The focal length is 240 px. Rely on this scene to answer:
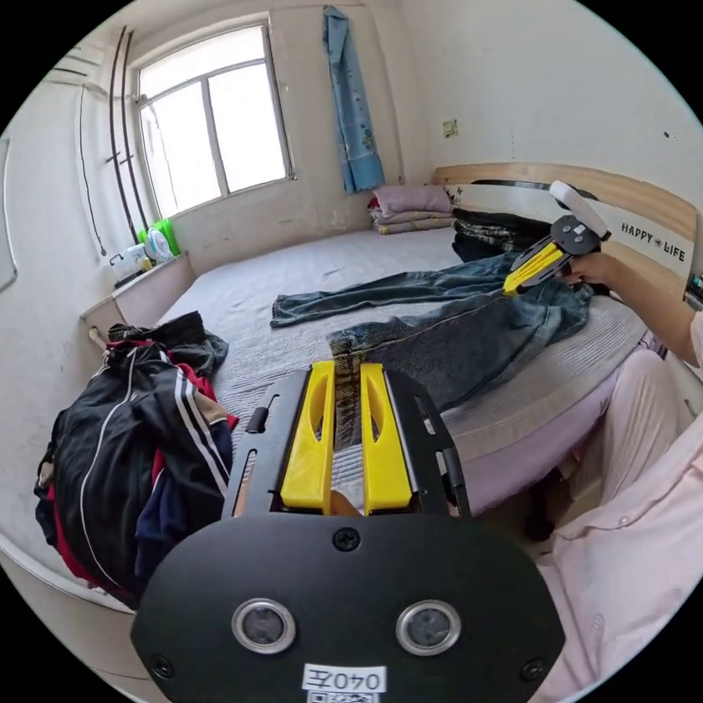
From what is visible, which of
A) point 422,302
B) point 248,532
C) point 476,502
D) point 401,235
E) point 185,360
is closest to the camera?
point 248,532

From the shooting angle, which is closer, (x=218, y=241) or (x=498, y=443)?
(x=498, y=443)

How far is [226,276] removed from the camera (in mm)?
1570

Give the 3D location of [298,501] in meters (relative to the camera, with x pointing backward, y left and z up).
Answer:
(-0.060, 0.015, -0.044)

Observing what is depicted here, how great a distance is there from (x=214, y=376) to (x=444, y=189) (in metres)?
2.35

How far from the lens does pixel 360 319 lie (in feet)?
2.28

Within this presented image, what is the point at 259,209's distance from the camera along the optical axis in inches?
72.37

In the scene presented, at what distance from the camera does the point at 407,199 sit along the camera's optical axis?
1693mm

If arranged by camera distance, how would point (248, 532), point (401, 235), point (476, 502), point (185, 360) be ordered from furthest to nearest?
1. point (401, 235)
2. point (185, 360)
3. point (476, 502)
4. point (248, 532)

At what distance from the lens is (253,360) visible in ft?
2.04

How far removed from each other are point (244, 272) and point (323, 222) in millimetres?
952

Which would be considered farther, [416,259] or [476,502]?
[416,259]

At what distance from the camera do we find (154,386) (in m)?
0.38

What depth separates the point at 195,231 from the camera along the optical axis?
1.79m

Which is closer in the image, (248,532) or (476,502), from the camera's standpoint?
(248,532)

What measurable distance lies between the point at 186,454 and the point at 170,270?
1.92 meters

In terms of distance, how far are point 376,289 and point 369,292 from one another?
25mm

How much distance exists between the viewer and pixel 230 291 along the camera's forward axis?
1243mm

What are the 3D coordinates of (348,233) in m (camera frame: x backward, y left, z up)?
(-2.034, 0.030, 1.096)

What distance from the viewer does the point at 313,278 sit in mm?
1121

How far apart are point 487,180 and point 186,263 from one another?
2.67 m

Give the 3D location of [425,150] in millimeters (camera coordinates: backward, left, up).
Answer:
(-1742, -721, 1978)

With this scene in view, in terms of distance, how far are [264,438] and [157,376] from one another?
1.636ft
